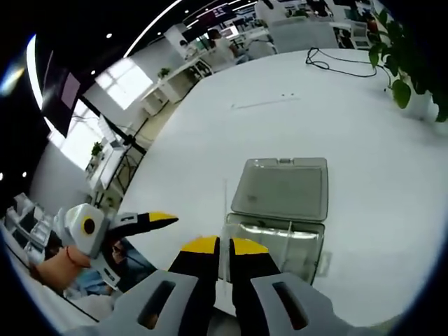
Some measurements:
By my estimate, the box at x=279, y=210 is 222 mm from the camera.
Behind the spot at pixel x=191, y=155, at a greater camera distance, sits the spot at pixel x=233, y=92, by 117 mm.
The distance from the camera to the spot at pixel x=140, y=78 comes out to 3882 mm.
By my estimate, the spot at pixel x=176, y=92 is 3306 mm from the camera.
